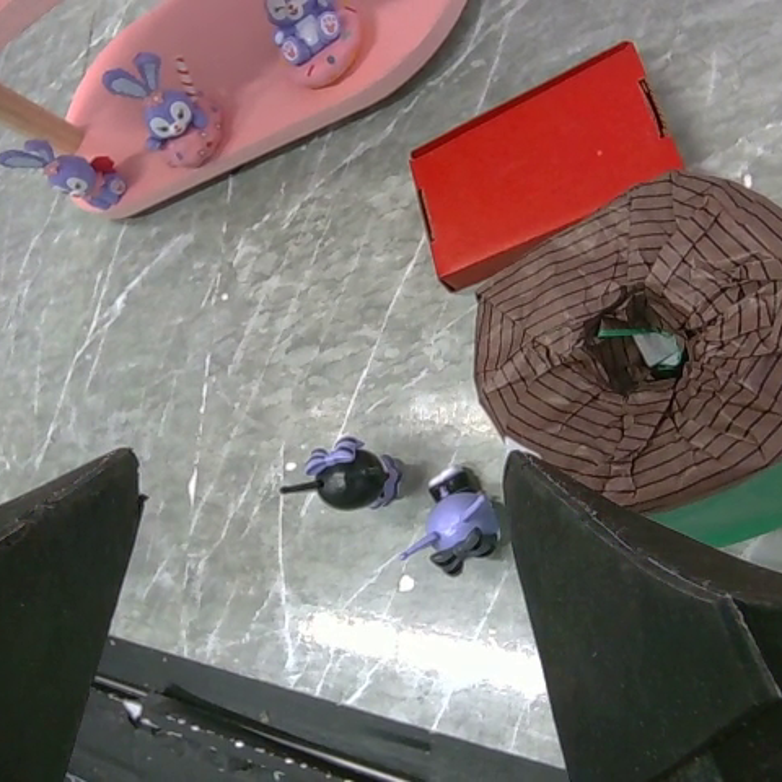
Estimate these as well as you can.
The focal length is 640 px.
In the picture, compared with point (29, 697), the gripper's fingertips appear higher.
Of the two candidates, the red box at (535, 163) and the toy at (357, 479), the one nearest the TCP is the toy.
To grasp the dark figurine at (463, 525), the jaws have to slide right.
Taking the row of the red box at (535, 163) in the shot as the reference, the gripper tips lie below it.
